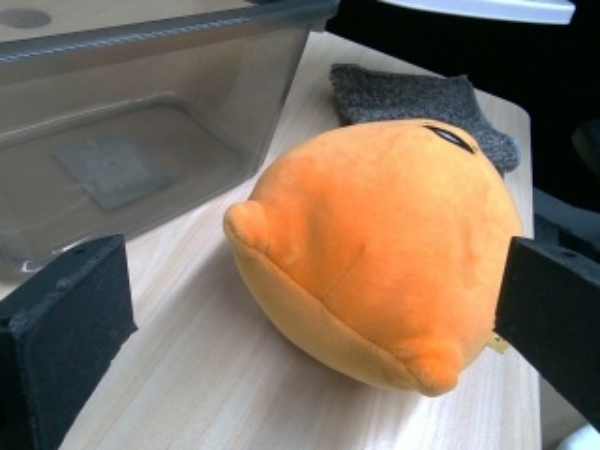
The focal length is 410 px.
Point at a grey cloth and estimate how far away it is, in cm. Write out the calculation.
Pixel: (377, 96)
Edge pixels: (330, 77), (493, 128)
Size in the image = √((493 - 330)² + (128 - 77)²) = 171 px
Physical size ≈ 17.1 cm
Distance = focal length × physical size / size in the image = 410 × 17.1 / 171 = 41.0 cm
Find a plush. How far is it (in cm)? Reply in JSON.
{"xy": [372, 227], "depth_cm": 15.0}
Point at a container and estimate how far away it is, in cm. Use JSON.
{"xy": [79, 113], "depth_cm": 16.0}
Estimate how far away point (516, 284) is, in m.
0.089
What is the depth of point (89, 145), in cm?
17.5
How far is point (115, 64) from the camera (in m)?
0.155
